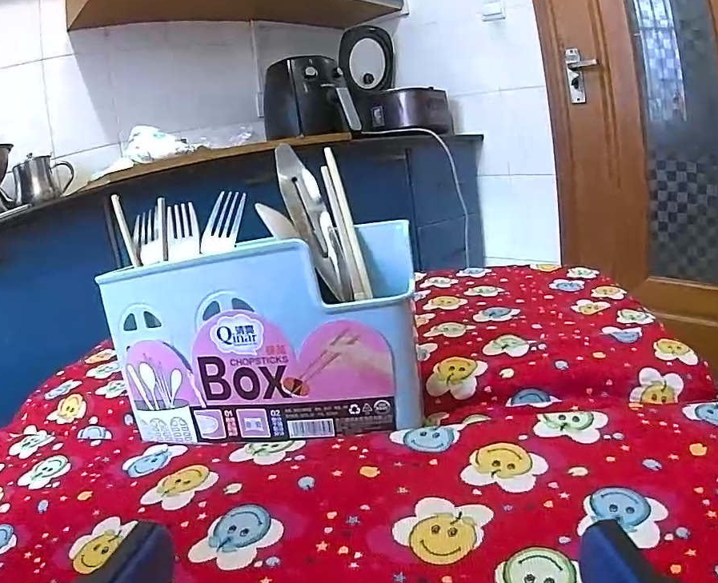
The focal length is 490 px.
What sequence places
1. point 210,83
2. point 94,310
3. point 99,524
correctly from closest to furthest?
point 99,524 → point 94,310 → point 210,83

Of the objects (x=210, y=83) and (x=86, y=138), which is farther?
(x=210, y=83)

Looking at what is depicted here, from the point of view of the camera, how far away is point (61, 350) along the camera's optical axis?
2.309 ft

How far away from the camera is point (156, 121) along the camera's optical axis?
4.238ft

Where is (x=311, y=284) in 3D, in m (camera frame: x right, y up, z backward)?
(-0.024, 0.004, -0.248)

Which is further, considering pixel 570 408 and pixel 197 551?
pixel 570 408

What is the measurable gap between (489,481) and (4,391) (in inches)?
29.99

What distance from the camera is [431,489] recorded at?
0.197 metres

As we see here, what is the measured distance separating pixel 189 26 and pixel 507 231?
1.248 meters

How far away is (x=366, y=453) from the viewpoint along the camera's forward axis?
23.3 cm

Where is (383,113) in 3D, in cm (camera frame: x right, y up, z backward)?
(7.5, 58.1, -151.6)

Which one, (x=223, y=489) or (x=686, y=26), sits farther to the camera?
(x=686, y=26)

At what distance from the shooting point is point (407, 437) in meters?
0.245

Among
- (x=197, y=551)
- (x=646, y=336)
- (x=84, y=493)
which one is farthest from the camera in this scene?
(x=646, y=336)

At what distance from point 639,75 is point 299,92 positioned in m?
0.969

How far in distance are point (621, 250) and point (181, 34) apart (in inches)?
58.91

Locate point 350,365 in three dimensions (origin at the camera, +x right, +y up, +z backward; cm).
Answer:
(-0.5, -3.9, -25.5)

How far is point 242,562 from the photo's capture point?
0.168 metres

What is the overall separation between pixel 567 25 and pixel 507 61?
9.90 inches

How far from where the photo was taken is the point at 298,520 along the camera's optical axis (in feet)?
0.624

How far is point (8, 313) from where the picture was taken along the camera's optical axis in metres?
0.633

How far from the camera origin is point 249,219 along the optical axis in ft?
3.198

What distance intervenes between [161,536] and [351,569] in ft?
0.304
